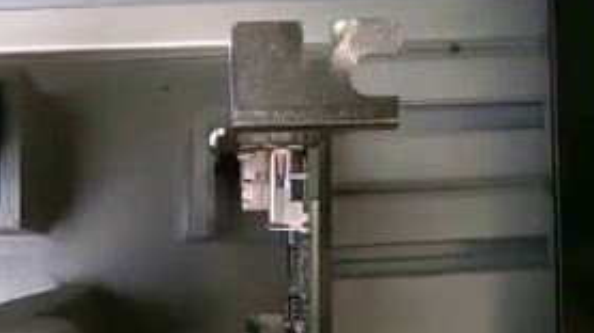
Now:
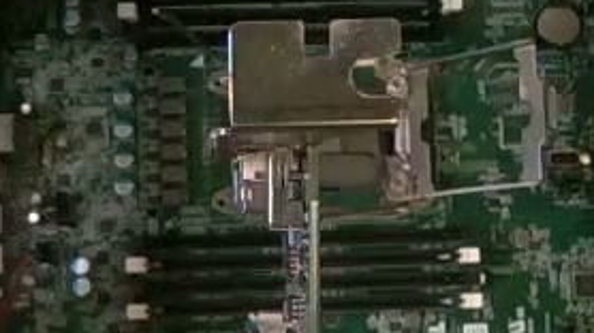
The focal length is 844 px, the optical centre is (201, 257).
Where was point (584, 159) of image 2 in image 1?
out of view
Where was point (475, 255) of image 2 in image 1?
out of view
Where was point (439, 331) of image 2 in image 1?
out of view
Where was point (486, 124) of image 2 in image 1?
out of view
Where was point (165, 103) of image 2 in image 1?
out of view
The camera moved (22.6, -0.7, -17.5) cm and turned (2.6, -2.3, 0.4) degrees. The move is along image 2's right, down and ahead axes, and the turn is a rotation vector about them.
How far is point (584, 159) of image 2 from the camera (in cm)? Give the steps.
In image 1: out of view, so can't triangulate
Estimated depth ≈ 38.1 cm
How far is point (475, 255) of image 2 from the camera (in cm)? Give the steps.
In image 1: out of view, so can't triangulate
Estimated depth ≈ 37.3 cm
